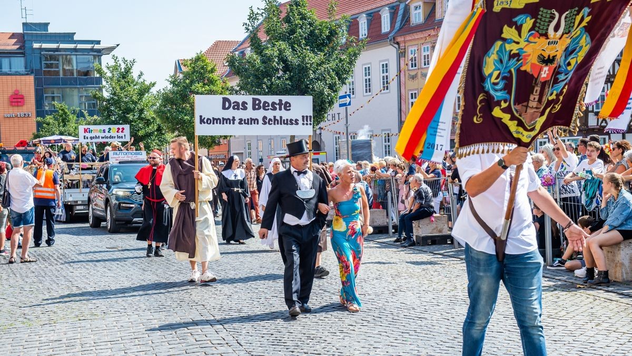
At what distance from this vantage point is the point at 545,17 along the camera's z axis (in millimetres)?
4402

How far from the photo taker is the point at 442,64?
4414 mm

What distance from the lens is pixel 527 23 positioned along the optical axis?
173 inches

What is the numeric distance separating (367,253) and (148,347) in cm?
735

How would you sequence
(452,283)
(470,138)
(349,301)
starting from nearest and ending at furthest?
1. (470,138)
2. (349,301)
3. (452,283)

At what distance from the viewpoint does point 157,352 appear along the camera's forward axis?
6336mm

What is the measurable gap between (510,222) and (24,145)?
1235 inches

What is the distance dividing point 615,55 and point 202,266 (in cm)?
667

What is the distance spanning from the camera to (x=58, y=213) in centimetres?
2216

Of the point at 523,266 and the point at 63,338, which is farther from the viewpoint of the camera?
the point at 63,338

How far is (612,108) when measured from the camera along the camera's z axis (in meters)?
5.04

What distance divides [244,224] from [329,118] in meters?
34.0

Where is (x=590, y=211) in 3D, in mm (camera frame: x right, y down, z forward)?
(3984, 481, 10922)

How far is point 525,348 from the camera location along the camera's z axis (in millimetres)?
4484

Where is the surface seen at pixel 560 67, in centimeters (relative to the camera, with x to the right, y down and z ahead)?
(145, -65, 448)

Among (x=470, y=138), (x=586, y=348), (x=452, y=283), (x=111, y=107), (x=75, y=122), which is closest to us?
(x=470, y=138)

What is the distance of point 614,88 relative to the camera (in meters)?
5.00

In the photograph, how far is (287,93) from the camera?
113 feet

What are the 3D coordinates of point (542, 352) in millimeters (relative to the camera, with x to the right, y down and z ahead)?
(1332, 1023, 4434)

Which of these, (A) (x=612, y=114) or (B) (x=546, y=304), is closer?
(A) (x=612, y=114)

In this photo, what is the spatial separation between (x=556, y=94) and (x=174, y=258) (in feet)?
32.6

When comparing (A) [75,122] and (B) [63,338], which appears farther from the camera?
(A) [75,122]

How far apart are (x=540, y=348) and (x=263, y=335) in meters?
3.08
